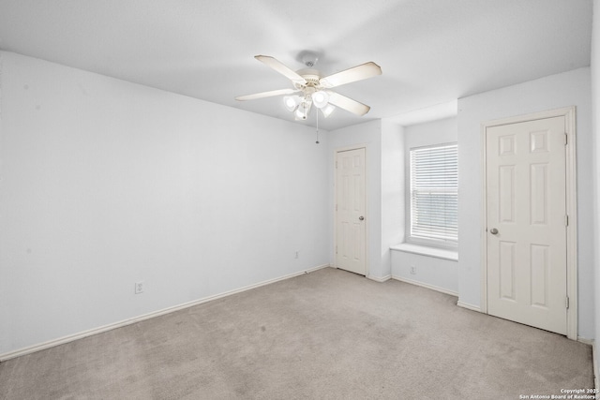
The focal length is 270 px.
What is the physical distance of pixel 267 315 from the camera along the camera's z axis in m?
3.01

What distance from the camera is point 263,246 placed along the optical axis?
4.00 m

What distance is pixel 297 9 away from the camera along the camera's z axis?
1726 mm

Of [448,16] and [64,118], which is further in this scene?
[64,118]

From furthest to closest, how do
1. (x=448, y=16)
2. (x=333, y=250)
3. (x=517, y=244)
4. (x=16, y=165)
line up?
(x=333, y=250) → (x=517, y=244) → (x=16, y=165) → (x=448, y=16)

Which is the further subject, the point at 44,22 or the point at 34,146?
the point at 34,146

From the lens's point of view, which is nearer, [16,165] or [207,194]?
[16,165]

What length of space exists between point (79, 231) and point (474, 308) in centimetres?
426

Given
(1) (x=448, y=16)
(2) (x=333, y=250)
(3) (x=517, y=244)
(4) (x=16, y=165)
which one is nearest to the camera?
(1) (x=448, y=16)

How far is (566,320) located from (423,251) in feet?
5.49

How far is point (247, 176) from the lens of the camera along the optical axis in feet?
12.5

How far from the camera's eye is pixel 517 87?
2.81m

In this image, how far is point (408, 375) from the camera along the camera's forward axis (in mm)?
2010

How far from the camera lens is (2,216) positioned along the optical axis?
86.7 inches

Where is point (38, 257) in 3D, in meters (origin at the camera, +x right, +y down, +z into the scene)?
(-2.28, 0.50, 2.35)

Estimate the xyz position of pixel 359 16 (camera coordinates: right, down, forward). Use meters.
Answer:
(0.39, -1.21, 1.78)

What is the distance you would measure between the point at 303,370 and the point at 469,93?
3.32 metres

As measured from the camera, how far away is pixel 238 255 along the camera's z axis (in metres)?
3.71

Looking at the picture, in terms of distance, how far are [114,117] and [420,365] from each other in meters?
3.60

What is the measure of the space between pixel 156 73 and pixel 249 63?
980 mm

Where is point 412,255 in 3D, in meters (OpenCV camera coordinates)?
(1.70, 0.84, 4.07)

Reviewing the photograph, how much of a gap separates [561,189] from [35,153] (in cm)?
480

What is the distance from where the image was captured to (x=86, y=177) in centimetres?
257
